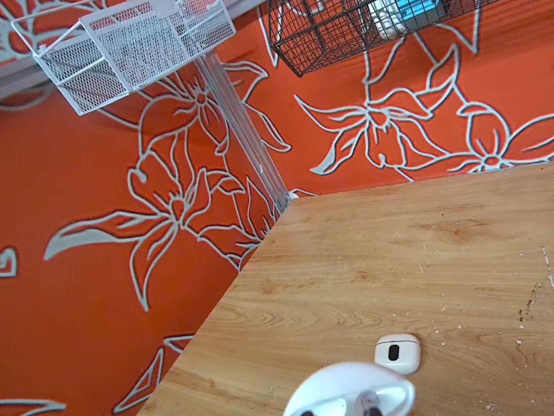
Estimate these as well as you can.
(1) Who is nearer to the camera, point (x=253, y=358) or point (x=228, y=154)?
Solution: point (x=253, y=358)
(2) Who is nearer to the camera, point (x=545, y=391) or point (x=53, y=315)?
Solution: point (x=545, y=391)
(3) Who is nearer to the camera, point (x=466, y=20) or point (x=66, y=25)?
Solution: point (x=466, y=20)
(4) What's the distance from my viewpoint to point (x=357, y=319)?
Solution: 45.4 centimeters
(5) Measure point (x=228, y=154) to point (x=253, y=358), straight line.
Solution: 44.9 centimeters
